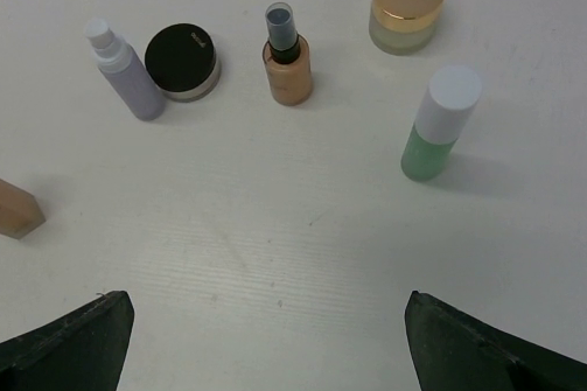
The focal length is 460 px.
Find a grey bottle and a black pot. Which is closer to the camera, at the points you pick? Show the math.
Grey bottle: pixel (124, 70), depth ≈ 34.4 cm
Black pot: pixel (182, 61), depth ≈ 39.1 cm
Comparison: 34.4 < 39.1
Answer: grey bottle
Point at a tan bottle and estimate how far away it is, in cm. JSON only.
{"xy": [287, 57], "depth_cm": 33.8}
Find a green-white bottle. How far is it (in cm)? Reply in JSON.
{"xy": [439, 123], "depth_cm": 27.2}
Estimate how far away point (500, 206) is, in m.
0.352
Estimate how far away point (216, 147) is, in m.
0.396
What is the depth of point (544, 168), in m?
0.354
